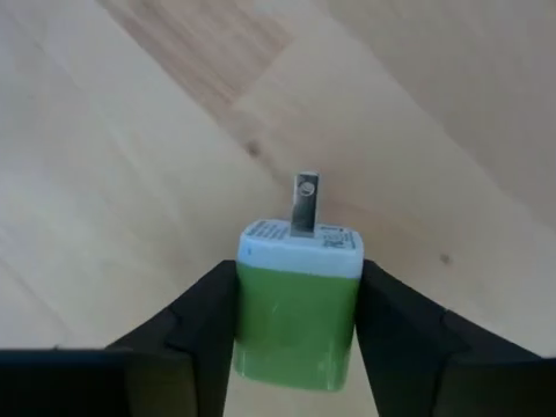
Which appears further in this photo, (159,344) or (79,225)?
(79,225)

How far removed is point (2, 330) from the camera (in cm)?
13.8

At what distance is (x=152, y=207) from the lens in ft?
0.41

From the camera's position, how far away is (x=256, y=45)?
0.12 metres

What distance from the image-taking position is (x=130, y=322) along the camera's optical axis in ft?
0.43

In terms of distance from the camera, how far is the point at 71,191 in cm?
12.8

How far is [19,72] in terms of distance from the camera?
12.5 centimetres

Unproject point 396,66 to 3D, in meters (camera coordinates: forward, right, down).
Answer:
(0.114, 0.035, -0.042)

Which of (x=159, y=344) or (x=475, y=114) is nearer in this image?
(x=159, y=344)

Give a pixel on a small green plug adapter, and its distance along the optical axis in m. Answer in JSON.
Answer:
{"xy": [299, 312], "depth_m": 0.091}

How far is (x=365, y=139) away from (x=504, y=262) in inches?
2.24

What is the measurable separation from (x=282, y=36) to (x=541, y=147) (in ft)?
0.27

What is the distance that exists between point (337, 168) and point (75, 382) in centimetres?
9.7

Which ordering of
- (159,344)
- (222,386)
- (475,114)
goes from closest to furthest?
1. (159,344)
2. (222,386)
3. (475,114)

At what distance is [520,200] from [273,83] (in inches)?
3.25

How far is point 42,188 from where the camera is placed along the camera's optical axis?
0.13m

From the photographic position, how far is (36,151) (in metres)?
0.13

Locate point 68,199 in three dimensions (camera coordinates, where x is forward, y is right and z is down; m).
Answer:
(0.129, -0.074, -0.003)
